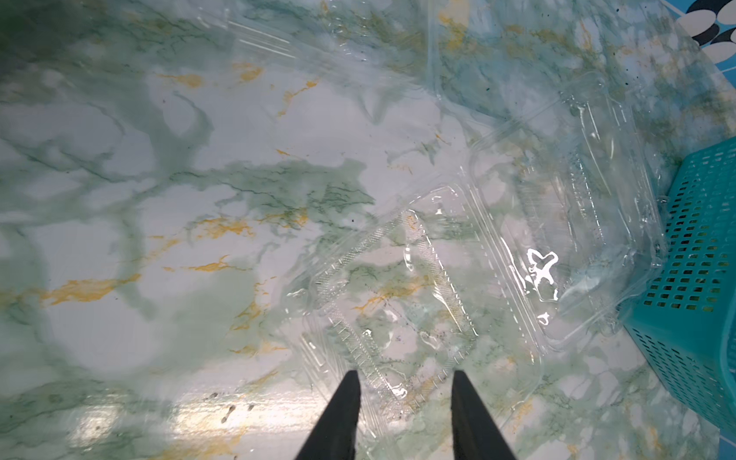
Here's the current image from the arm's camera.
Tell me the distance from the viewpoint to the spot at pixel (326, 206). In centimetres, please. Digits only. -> 21.0
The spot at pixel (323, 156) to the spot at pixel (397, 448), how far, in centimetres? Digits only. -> 21.7
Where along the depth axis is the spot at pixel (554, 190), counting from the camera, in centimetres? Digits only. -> 29.1
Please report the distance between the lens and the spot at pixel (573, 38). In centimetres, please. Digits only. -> 29.9
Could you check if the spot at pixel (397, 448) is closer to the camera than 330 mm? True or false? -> true
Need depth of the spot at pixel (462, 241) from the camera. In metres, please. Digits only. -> 0.251
